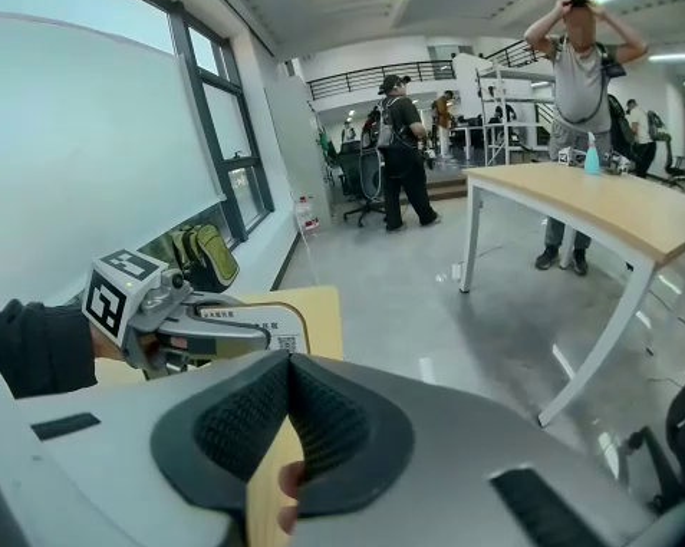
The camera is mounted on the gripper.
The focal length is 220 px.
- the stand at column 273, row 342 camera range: 0.199 m
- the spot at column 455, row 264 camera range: 1.620 m
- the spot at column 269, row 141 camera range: 2.034 m
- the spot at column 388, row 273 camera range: 1.694 m
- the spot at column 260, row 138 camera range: 2.016 m
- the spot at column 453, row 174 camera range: 3.283 m
